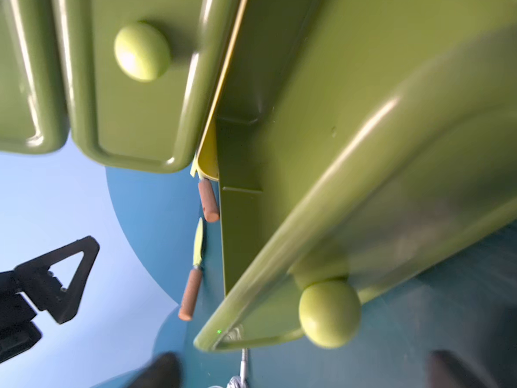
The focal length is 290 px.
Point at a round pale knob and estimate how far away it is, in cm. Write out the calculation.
Location: (141, 44)
Opposite edges: (122, 70), (160, 32)
Span in the image = sqrt((160 - 122)^2 + (70 - 32)^2) = 54 px
Real span: about 2.5 cm
Depth = focal length * real span / span in the image = 290 * 2.5 / 54 = 13.4 cm
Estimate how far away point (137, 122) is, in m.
0.184
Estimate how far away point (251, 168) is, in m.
0.241
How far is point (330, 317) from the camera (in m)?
0.102
